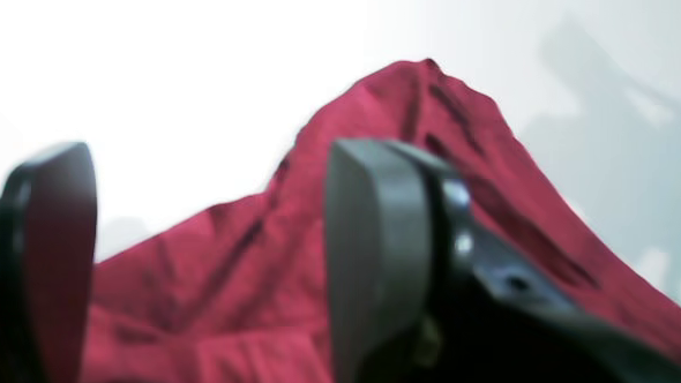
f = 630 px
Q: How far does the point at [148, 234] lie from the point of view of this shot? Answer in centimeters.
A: Roughly 19.6 centimeters from the viewpoint.
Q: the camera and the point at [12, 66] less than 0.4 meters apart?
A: yes
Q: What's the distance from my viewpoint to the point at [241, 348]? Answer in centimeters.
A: Around 17.8 centimeters.
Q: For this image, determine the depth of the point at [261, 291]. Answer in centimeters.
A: It's 20.0 centimeters away.
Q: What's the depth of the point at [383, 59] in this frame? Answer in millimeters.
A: Depth: 275 millimeters.
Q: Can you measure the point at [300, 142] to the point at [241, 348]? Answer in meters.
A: Straight line: 0.085 meters.
